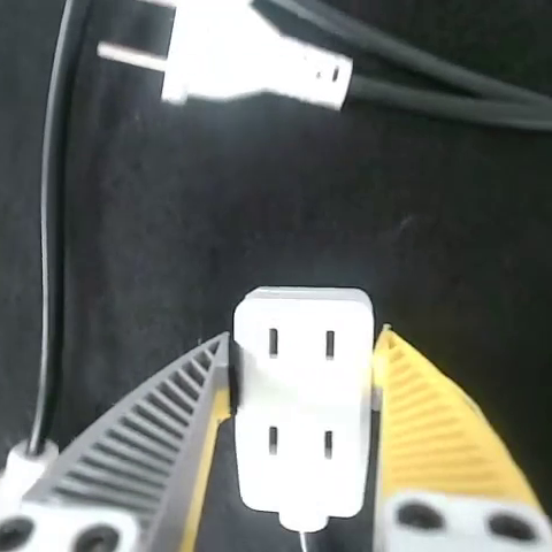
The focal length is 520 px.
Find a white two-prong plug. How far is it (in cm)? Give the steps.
Pixel: (227, 54)
Edges: (98, 47), (344, 56)
Size in pixels = sqrt((344 - 98)^2 + (56 - 47)^2) = 246 px
Real size ≈ 5.4 cm
Distance from the camera = focal length * real size / size in pixels = 520 * 5.4 / 246 = 11.4 cm
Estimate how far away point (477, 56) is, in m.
0.11
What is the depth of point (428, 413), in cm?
9.6
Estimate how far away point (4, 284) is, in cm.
12.8
